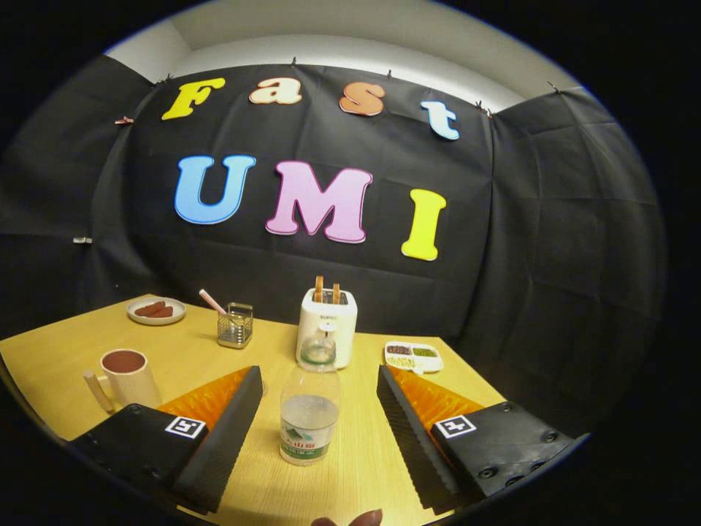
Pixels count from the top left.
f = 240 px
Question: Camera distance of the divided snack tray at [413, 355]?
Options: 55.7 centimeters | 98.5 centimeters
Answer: 55.7 centimeters

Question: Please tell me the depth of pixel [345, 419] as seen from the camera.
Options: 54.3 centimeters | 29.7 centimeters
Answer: 29.7 centimeters

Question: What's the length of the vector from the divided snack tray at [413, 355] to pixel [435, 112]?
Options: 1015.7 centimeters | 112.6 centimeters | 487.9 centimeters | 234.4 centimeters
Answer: 112.6 centimeters

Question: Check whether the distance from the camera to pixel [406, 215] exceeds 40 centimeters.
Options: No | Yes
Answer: Yes

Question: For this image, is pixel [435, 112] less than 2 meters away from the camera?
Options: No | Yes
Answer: Yes

